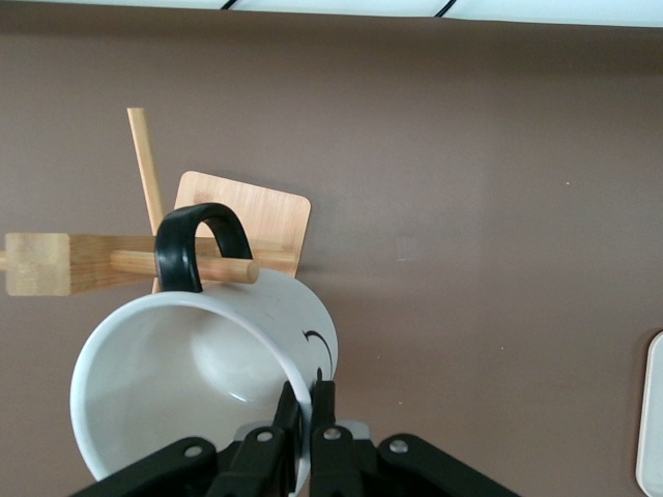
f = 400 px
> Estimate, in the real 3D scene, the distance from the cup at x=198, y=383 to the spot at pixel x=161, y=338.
~3.8 centimetres
